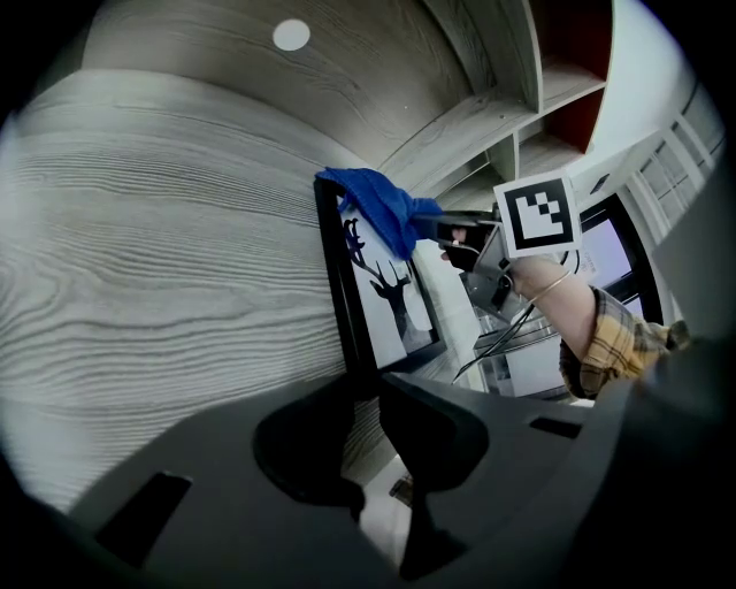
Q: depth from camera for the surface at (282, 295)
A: 9.8 cm
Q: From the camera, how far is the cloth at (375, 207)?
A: 16.9 cm
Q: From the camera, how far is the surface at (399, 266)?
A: 19.8 cm
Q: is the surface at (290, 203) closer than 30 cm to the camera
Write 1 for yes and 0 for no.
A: 1
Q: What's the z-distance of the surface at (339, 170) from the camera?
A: 15.0 cm
